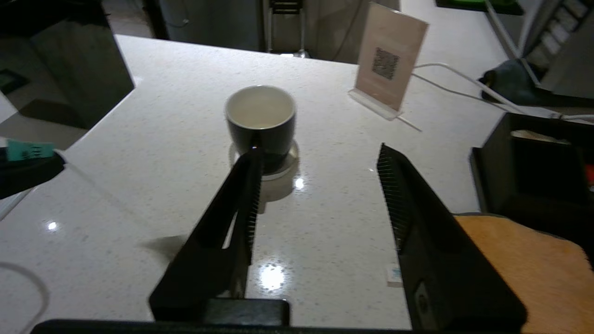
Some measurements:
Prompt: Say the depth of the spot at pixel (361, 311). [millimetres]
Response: Approximately 308mm.

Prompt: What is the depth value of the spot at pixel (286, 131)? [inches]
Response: It's roughly 14.4in from the lens.

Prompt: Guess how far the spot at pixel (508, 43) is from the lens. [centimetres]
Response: That's 63.6cm.

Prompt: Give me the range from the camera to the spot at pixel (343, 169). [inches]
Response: Depth: 17.0in.

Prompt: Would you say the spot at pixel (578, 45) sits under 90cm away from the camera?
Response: Yes

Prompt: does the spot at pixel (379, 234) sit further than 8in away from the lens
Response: Yes

